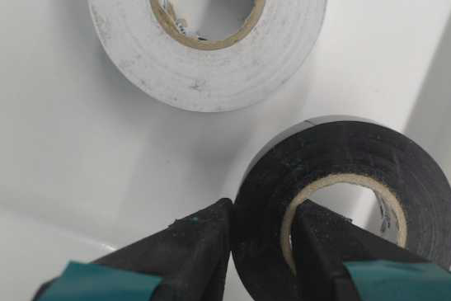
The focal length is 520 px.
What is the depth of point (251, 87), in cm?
17.0
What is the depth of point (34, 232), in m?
0.196
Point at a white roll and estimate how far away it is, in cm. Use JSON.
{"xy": [191, 73], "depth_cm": 16.9}
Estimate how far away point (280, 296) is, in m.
0.143
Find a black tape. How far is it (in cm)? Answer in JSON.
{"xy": [317, 148], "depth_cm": 13.2}
